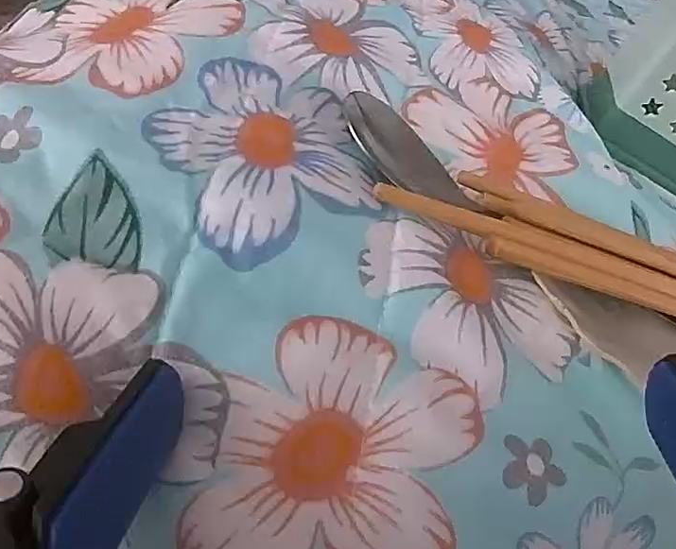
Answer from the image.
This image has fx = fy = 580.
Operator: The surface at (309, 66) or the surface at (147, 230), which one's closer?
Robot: The surface at (147, 230).
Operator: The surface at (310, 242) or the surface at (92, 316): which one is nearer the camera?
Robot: The surface at (92, 316).
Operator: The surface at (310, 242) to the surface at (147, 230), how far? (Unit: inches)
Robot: 1.6 inches.
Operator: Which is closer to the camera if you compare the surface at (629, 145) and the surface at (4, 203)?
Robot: The surface at (4, 203).
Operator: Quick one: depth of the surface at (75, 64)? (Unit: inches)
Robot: 5.9 inches.
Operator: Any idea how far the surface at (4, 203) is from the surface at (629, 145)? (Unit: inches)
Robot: 10.3 inches.
